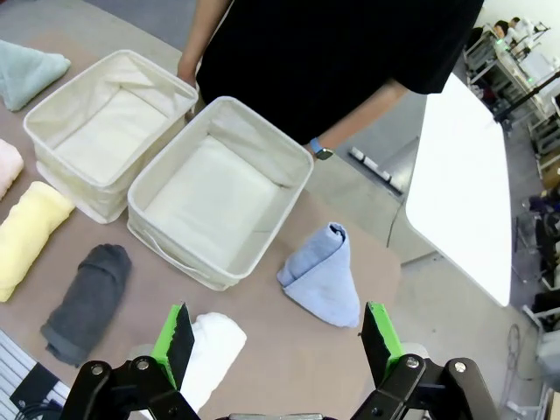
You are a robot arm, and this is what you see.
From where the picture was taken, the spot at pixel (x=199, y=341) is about four hundred forty-five millimetres away.
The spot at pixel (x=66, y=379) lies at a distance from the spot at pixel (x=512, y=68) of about four thousand seven hundred ninety-nine millimetres.
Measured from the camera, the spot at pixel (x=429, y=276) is two thousand seventy-three millimetres away.
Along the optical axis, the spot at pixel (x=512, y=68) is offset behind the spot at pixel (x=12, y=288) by two thousand six hundred fifty-two millimetres.
